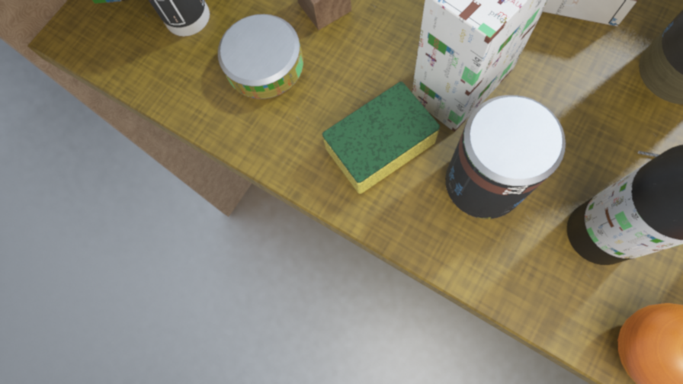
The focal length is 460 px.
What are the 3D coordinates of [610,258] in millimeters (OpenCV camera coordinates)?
(227, 56, 391)

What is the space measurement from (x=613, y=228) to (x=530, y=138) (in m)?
0.094

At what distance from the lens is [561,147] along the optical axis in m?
0.339

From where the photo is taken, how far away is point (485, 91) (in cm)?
44.5

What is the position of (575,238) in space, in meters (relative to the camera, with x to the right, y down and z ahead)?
(0.209, 0.041, 0.413)

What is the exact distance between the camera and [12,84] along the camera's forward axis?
1.473m

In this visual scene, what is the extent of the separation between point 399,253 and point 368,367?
0.805m

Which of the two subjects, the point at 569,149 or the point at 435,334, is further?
the point at 435,334

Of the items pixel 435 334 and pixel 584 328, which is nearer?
pixel 584 328

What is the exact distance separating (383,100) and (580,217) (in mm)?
203

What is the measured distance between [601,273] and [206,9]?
48.7cm

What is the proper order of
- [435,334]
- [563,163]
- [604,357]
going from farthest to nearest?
[435,334], [563,163], [604,357]

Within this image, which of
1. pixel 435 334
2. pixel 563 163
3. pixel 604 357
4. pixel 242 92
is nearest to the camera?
pixel 604 357

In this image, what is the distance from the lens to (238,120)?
1.603ft

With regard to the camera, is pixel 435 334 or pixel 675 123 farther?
pixel 435 334

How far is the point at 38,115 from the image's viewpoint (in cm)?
143.1

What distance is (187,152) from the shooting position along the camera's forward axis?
3.101 feet

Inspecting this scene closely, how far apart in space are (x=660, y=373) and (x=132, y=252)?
124.2cm

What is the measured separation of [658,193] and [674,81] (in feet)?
0.689

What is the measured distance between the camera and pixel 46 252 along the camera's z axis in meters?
1.297

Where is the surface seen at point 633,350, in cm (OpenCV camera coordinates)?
(22.3, 12.1, 35.5)

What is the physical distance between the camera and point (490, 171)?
0.339m
